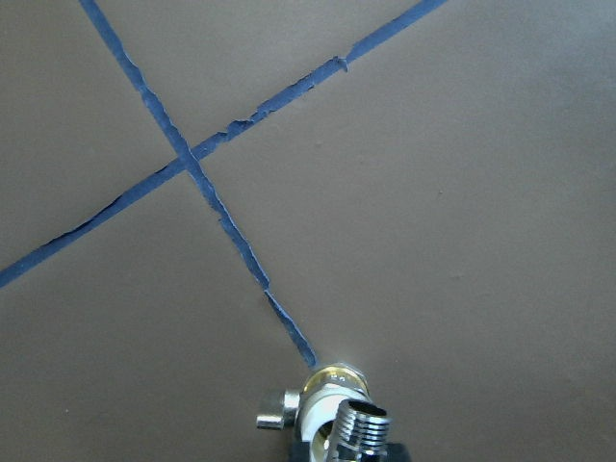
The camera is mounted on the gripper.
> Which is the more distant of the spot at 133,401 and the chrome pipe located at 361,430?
The spot at 133,401
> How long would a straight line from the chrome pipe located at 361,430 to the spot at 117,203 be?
23.7 cm
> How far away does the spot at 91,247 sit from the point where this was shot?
30.4 cm
